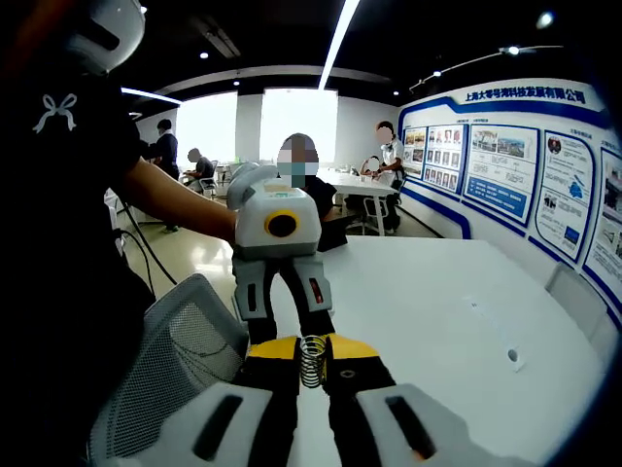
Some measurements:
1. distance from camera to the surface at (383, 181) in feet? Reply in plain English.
The depth of the surface at (383, 181) is 8.6 feet.
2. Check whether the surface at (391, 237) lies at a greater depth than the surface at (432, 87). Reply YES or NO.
NO
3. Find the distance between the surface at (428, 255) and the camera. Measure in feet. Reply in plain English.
The surface at (428, 255) lies at roughly 2.4 feet from the camera.
